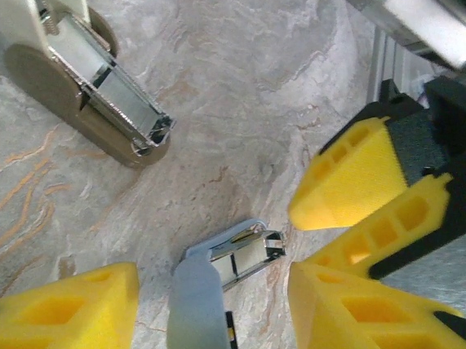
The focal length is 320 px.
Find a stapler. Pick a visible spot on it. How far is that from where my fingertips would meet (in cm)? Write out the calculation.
Where the fingertips would meet: pixel (213, 279), depth ≈ 9.3 cm
Stapler: pixel (62, 45), depth ≈ 10.0 cm
Ahead = object depth - fingertip depth = 10.0 - 9.3 = 0.7 cm
Right of the fingertips ≈ -4.7 cm
Down from the fingertips ≈ -7.1 cm
Distance = √(ahead² + right² + down²) = √(0.7² + (-4.7)² + (-7.1)²) = 8.5 cm
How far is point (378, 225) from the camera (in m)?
0.11
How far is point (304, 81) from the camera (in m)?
0.25
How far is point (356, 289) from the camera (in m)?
0.07
